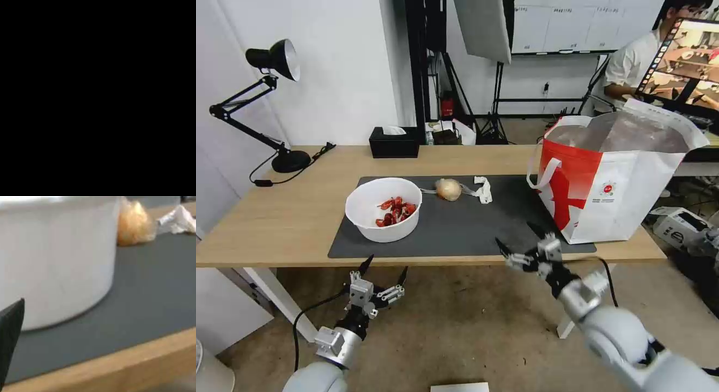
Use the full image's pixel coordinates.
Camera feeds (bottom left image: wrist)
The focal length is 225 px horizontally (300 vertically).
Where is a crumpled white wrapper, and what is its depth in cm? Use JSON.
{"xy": [185, 221], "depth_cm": 46.8}
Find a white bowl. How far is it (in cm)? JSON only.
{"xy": [23, 252], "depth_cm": 18.4}
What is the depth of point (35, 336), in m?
0.22
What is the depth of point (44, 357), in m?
0.20
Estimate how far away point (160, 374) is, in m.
0.20
